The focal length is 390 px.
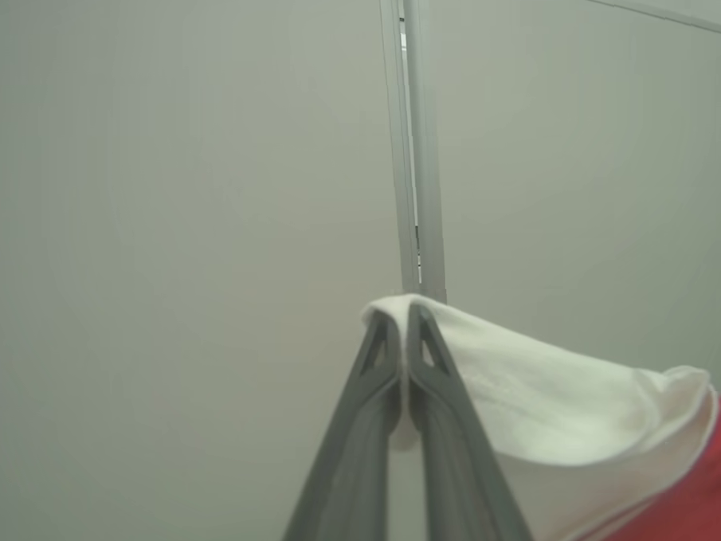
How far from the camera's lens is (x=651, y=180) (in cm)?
69.6

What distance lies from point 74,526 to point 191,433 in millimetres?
159

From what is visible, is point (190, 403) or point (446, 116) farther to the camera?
point (446, 116)

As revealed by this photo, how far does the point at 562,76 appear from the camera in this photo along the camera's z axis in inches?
25.27

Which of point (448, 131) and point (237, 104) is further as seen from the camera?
point (448, 131)

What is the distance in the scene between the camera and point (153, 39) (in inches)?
19.06

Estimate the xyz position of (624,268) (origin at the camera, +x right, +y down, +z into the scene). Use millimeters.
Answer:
(508, -6, 691)

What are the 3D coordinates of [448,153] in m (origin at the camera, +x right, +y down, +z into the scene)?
(0.139, -0.184, 0.607)

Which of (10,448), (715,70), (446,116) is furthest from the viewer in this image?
(715,70)

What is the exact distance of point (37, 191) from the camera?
456 mm

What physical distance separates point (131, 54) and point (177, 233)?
0.678 ft

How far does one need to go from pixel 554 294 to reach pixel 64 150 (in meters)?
0.727

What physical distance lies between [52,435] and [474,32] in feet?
2.562

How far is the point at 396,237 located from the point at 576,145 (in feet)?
1.241

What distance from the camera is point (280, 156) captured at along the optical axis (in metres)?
0.537

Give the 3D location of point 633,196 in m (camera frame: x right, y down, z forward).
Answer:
(0.525, -0.145, 0.692)

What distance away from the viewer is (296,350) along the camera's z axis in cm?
55.1

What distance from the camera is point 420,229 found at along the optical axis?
0.606m

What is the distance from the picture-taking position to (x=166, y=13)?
19.17 inches

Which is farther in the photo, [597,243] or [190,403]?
[597,243]

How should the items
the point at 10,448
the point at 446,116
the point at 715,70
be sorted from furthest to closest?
the point at 715,70 > the point at 446,116 > the point at 10,448

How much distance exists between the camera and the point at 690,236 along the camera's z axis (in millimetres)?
715

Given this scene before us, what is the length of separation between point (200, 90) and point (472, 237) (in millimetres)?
429
